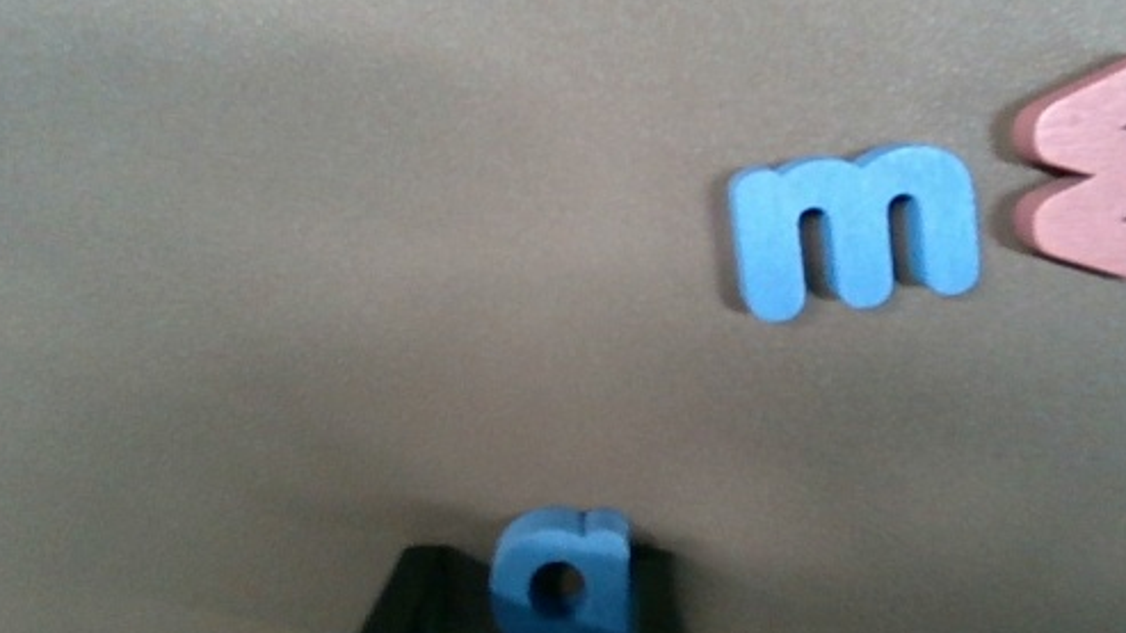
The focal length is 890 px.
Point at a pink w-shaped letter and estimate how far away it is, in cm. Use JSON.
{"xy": [1074, 129], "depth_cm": 13.1}
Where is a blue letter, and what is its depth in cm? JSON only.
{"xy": [770, 202], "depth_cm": 13.4}
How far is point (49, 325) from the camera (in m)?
0.146
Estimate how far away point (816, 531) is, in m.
0.152
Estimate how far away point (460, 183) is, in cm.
14.1
